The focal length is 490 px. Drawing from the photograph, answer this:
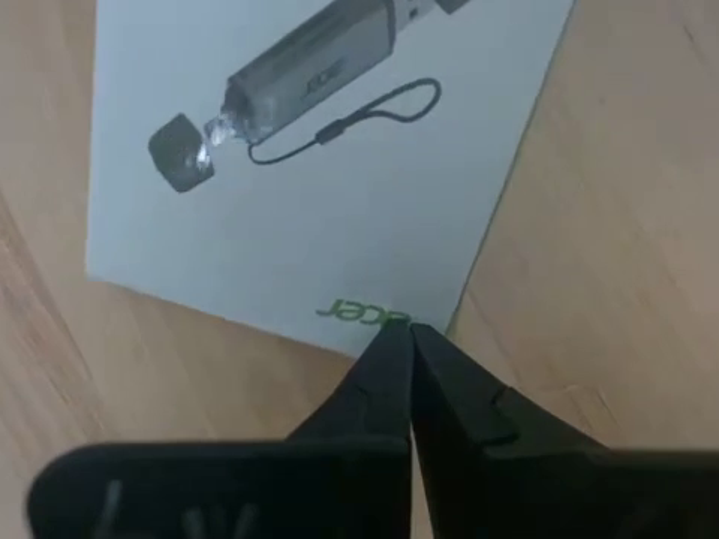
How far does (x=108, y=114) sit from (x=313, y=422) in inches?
3.67

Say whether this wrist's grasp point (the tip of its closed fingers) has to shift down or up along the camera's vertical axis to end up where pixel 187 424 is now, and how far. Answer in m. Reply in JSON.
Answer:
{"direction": "down", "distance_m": 0.019}

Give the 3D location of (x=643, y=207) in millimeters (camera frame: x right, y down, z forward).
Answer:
(69, -15, 116)

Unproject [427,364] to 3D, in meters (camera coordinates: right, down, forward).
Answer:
(0.011, 0.016, 0.082)

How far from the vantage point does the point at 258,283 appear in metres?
0.11

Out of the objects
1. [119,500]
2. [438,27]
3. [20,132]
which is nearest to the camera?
[119,500]

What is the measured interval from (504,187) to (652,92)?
0.05m

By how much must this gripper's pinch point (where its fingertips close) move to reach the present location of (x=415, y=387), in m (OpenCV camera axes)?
(-0.002, 0.003, -0.023)

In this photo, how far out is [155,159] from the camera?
0.353ft

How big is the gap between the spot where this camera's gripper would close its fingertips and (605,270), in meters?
0.05

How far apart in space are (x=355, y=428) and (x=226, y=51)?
8.6 cm

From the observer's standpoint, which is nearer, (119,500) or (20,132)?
(119,500)

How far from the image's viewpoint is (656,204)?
11.6 cm

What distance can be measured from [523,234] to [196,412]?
9.0cm

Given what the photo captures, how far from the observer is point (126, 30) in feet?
0.39

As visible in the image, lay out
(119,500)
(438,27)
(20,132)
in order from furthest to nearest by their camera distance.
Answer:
1. (20,132)
2. (438,27)
3. (119,500)

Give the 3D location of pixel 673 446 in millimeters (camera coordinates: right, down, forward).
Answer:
(74, 42, 113)

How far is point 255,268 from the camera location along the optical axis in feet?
0.35

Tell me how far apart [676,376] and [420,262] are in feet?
0.22

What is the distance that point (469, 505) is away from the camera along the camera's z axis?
6.3cm

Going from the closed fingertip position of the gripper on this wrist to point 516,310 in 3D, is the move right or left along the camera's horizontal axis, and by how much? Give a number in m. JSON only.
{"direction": "right", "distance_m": 0.025}

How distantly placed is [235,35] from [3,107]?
0.219ft

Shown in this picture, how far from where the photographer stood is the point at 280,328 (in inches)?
4.32

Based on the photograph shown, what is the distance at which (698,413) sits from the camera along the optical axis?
0.371 feet

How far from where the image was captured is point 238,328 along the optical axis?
0.11 meters

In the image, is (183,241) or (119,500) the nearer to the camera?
(119,500)
